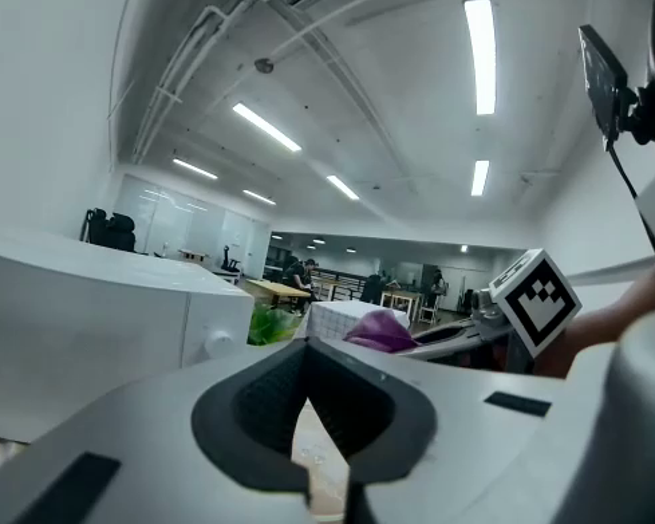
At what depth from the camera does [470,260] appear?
202.69 inches

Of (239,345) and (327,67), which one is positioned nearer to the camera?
(239,345)

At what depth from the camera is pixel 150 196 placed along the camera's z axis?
147.71 inches

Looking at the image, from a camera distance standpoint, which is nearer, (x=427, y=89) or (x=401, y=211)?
(x=427, y=89)

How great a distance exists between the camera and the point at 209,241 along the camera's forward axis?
515.1 centimetres

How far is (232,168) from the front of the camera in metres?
4.960

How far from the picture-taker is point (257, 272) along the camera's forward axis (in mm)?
6041

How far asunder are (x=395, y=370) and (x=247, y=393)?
0.190 ft

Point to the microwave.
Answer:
(59, 319)

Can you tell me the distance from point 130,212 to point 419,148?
6444mm

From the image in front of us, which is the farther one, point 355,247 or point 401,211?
point 355,247

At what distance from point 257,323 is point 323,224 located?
5.350m

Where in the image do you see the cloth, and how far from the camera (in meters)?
[379, 333], 0.227 meters

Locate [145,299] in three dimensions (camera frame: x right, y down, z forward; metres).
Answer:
(-0.198, 0.047, 0.171)

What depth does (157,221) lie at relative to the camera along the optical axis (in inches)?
157.55

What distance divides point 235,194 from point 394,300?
5390 mm

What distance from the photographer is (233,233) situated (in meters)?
5.562

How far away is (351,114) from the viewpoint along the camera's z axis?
2781 millimetres

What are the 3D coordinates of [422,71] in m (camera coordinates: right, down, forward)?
(1.193, -2.155, 1.681)
